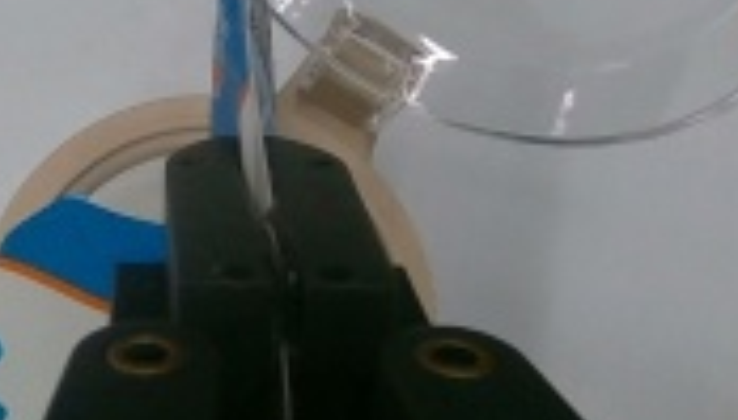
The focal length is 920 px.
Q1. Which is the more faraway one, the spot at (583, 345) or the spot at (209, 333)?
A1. Looks like the spot at (583, 345).

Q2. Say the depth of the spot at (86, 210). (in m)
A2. About 0.144m.

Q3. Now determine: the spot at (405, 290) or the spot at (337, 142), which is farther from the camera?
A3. The spot at (337, 142), by depth.

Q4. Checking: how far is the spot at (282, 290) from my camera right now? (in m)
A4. 0.089m from the camera.

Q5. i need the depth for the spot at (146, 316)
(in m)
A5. I'd say 0.092m.

